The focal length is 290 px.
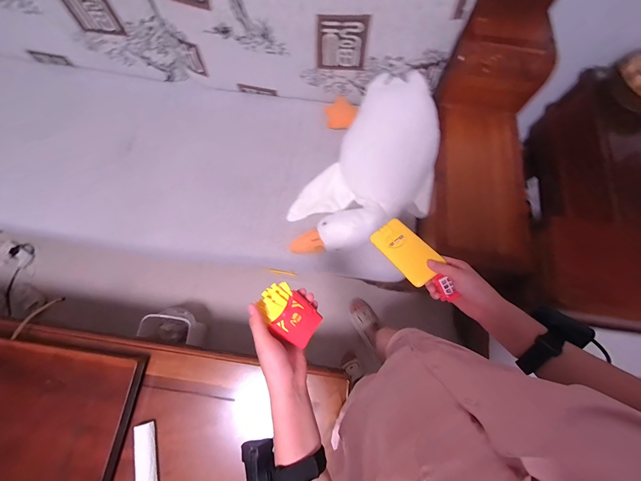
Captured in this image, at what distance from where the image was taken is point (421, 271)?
50.6cm

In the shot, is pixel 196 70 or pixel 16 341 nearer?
pixel 16 341

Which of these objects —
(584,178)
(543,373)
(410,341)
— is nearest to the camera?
(543,373)

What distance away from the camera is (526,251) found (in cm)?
86.2

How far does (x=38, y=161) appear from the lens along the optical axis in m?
1.220

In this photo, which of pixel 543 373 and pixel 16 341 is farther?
pixel 16 341

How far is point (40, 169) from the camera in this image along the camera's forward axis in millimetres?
1228

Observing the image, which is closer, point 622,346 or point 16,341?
point 16,341

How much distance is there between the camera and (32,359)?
0.782m

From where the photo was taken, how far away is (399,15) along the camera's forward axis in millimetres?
845

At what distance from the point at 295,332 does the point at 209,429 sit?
2.073 feet

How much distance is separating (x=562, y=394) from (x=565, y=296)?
2.785 ft

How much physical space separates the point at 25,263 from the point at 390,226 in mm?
1802

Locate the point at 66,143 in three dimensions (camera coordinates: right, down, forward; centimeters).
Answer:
(-110.9, -42.4, 124.5)

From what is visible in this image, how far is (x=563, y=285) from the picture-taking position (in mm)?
896

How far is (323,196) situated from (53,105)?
1.241 meters

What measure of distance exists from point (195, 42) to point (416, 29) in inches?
29.30

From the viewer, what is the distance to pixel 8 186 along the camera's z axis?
1178 millimetres

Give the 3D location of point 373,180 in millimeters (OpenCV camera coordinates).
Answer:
(178, -202, 956)

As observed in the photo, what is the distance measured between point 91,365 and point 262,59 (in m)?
1.097

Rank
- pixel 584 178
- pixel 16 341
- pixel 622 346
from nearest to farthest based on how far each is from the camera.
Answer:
pixel 16 341, pixel 622 346, pixel 584 178

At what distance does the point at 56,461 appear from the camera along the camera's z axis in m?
0.727

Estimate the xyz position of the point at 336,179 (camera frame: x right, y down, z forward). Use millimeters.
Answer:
(58, -220, 1034)
